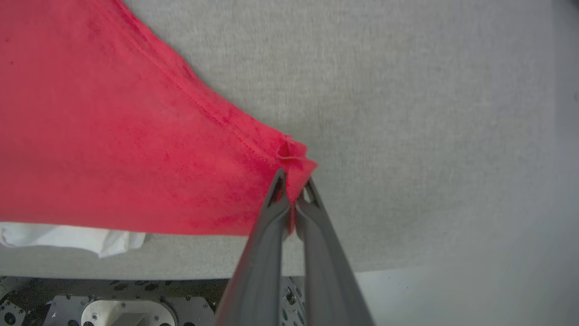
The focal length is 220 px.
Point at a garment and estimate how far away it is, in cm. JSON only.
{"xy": [135, 155], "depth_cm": 14.0}
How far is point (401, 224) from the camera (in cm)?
16.1
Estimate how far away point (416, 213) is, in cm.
16.0
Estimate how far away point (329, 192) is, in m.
0.155
